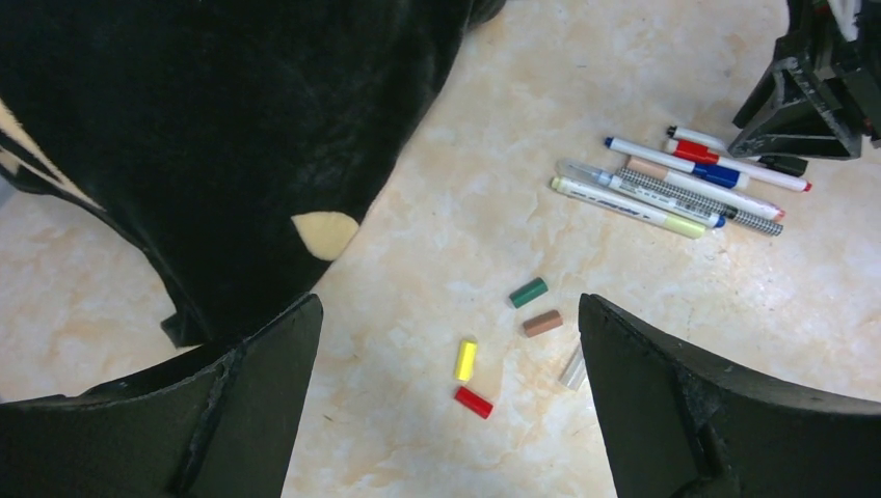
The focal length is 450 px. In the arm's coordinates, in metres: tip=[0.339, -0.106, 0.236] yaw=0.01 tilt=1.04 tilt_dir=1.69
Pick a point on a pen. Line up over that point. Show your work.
Pen: at (574, 189)
Going straight down, the gripper lands at: (497, 315)
Gap right in the image ≈ 0.064 m
Gap up in the image ≈ 0.100 m
Image right, in the arm's axes = (cos(yaw), sin(yaw)) = (cos(0.01), sin(0.01)) = (1.000, 0.010)
Image up, in the arm's axes = (-sin(yaw), cos(yaw)) = (-0.010, 1.000)
Move = gap right × image right + gap up × image up = 0.064 × (1.000, 0.010) + 0.100 × (-0.010, 1.000) = (0.063, 0.101) m
Target = tip + move = (0.339, -0.106) + (0.063, 0.101) = (0.402, -0.005) m
Length of the move = √(0.063² + 0.101²) = 0.119 m
Lined up already (within 0.02 m)? 0.119 ≥ 0.02, so no
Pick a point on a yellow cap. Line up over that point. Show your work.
Yellow cap: at (681, 225)
Going straight down, the gripper lands at: (497, 315)
Gap right in the image ≈ 0.146 m
Gap up in the image ≈ 0.069 m
Image right, in the arm's axes = (cos(yaw), sin(yaw)) = (cos(0.01), sin(0.01)) = (1.000, 0.010)
Image up, in the arm's axes = (-sin(yaw), cos(yaw)) = (-0.010, 1.000)
Move = gap right × image right + gap up × image up = 0.146 × (1.000, 0.010) + 0.069 × (-0.010, 1.000) = (0.145, 0.070) m
Target = tip + move = (0.339, -0.106) + (0.145, 0.070) = (0.484, -0.036) m
Length of the move = √(0.145² + 0.070²) = 0.161 m
Lined up already (within 0.02 m)? 0.161 ≥ 0.02, so no
